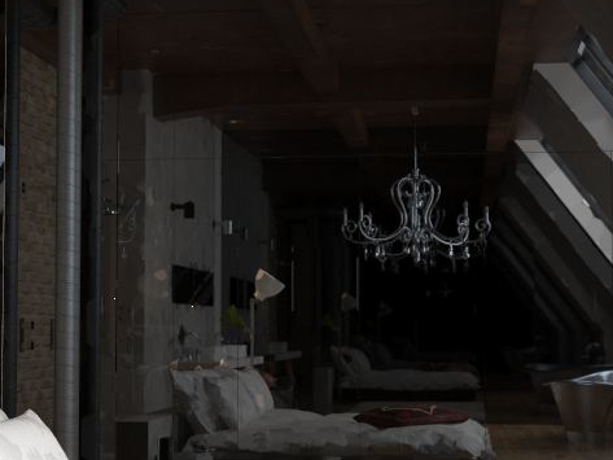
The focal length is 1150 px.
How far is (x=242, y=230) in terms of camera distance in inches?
246

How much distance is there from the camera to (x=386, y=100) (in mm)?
6192

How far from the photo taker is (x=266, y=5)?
633 cm

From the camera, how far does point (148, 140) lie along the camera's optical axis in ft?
20.9

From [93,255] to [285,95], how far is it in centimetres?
137

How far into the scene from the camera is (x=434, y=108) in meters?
6.15

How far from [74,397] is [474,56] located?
279cm

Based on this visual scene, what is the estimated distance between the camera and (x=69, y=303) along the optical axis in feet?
20.0

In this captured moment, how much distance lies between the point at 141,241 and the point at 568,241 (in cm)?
229

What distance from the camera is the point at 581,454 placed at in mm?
5895

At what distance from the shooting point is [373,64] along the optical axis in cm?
622

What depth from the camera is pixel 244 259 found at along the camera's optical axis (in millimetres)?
6227

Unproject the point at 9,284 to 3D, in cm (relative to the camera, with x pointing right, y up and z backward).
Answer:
(-164, -30, -639)

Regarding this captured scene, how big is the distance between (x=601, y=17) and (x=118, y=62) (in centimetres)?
262

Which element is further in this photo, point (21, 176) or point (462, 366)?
point (21, 176)

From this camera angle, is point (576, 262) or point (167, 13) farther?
point (167, 13)

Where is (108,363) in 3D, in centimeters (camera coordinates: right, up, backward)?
(-108, -73, -628)

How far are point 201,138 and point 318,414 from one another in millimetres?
1627

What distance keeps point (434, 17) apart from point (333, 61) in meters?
0.59

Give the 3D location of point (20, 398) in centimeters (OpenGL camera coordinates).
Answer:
(-158, -93, -633)
